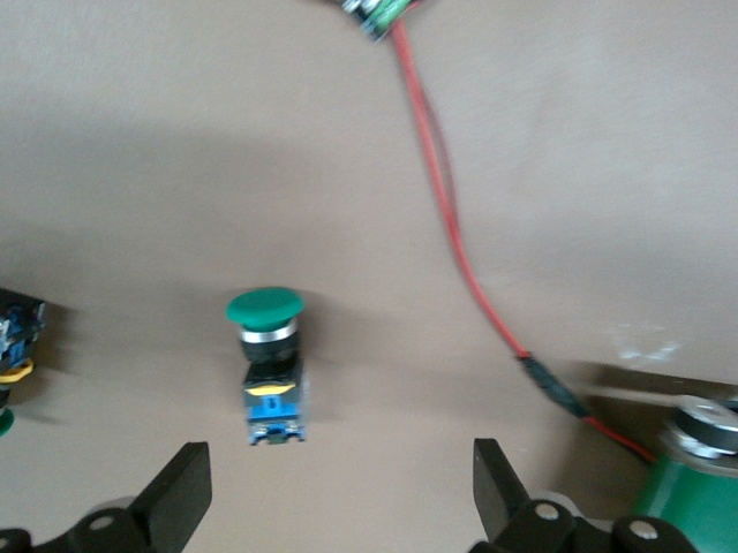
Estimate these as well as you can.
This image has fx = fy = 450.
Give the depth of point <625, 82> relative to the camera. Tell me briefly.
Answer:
In camera coordinates, point <625, 82> has a depth of 22.3cm.
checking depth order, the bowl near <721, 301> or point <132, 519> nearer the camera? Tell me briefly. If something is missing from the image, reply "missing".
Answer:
missing
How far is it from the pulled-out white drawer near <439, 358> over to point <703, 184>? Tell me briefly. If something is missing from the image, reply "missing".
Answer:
missing
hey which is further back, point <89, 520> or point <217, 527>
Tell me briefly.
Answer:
Of point <89, 520> and point <217, 527>, the more distant from the viewpoint is point <217, 527>.
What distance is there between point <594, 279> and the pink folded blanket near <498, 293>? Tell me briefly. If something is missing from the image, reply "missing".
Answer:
missing
